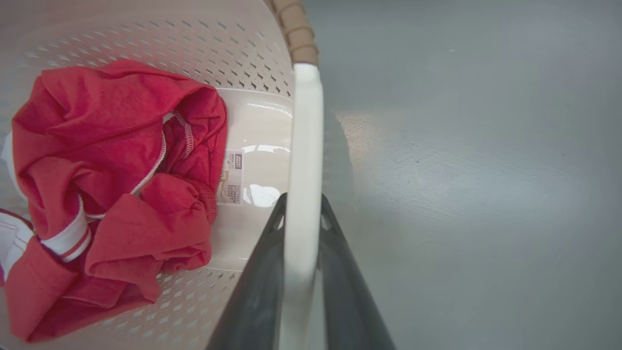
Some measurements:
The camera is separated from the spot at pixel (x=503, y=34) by 198 millimetres.
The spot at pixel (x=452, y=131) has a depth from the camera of 213 millimetres.
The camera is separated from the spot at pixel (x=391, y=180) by 226 millimetres.
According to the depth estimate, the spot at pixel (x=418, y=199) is 222 millimetres from the camera.
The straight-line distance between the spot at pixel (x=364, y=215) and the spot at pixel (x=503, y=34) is 198 millimetres.
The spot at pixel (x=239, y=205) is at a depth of 223 millimetres.
